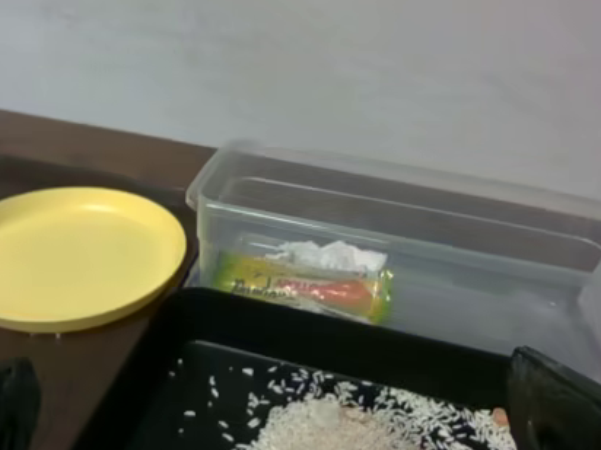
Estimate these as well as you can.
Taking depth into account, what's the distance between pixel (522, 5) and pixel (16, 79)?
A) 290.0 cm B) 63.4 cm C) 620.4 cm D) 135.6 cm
B
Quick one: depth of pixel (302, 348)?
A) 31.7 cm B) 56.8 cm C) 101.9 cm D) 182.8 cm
A
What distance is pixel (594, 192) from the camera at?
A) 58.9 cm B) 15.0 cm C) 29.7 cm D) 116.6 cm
A
